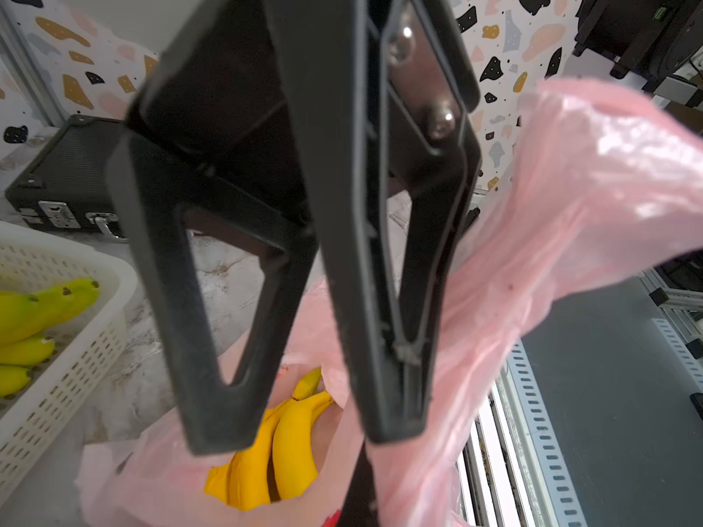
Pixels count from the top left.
Depth-wise, along the approach, the white basket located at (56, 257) lies in front of the fingers by 210 millimeters.
To reach the pink plastic bag located at (666, 193), the hand has to go right.
Seen from the wrist camera, the white basket is offset from the fingertips by 332 millimeters to the left.
